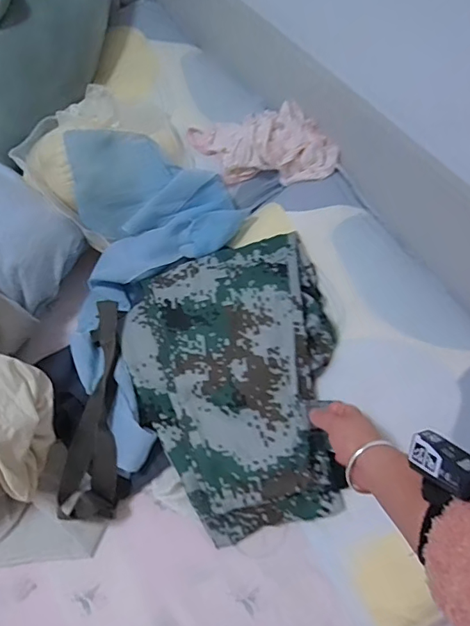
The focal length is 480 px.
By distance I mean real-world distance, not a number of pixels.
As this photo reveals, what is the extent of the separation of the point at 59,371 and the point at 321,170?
1.807 ft

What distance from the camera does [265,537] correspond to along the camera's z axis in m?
0.687

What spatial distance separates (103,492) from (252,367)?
0.267 meters

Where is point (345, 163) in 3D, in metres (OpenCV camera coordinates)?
(0.190, -0.257, 0.826)

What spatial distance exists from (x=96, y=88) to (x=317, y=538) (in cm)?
83.3

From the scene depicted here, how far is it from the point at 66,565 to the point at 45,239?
470 millimetres

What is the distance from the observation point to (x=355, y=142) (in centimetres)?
79.1

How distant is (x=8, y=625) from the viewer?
62.1cm

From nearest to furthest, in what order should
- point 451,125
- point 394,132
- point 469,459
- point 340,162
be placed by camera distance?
point 469,459 < point 451,125 < point 394,132 < point 340,162

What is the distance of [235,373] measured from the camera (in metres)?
0.691

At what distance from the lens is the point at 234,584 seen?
655 millimetres

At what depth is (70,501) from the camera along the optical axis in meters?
0.642

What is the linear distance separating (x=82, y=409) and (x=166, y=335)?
0.159 meters

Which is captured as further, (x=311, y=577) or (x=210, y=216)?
(x=210, y=216)

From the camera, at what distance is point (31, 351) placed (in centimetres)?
81.0

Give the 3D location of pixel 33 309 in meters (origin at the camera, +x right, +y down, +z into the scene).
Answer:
(-0.321, -0.006, 0.765)

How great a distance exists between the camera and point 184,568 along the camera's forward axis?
2.179 feet

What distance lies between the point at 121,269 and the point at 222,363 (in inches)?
9.43

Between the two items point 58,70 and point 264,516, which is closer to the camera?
point 264,516

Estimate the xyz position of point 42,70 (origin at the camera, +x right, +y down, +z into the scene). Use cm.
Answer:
(-33.5, -42.3, 83.5)

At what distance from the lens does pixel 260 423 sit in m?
0.672

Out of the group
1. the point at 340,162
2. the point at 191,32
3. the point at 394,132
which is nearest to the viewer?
the point at 394,132
